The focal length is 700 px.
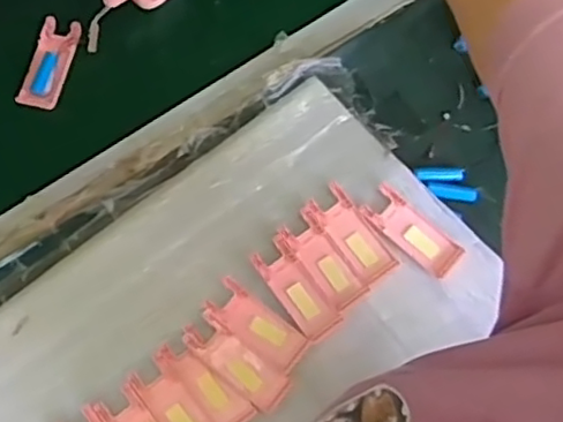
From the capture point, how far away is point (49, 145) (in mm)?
746

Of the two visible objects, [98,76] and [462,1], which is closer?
[462,1]

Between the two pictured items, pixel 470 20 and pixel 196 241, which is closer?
pixel 470 20

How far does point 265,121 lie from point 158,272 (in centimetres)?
18.9

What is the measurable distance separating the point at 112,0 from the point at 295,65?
20.7 cm

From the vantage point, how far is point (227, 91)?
73.1 centimetres

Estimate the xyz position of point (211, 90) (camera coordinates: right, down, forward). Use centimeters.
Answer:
(-7.3, -12.6, 73.1)

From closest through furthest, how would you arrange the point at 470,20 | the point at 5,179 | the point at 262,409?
the point at 470,20 → the point at 262,409 → the point at 5,179

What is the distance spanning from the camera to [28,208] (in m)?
0.690

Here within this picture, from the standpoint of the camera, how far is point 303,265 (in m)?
0.683

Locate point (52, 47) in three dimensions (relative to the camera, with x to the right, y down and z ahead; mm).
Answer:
(-249, -177, 753)

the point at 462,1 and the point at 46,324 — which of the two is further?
the point at 46,324

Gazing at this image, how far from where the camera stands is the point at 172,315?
2.203 ft

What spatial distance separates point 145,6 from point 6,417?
17.40 inches

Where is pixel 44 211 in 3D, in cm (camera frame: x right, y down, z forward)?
(-23.3, 0.1, 68.2)

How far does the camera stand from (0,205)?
0.741 meters

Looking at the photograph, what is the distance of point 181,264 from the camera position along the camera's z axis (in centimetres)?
68.1

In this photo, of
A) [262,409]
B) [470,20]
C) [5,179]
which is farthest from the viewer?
[5,179]

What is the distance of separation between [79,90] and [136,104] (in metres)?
0.066

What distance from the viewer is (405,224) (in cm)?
69.5

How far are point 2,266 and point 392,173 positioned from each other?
0.395m

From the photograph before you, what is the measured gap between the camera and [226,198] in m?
0.694

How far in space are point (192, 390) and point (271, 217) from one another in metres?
0.182
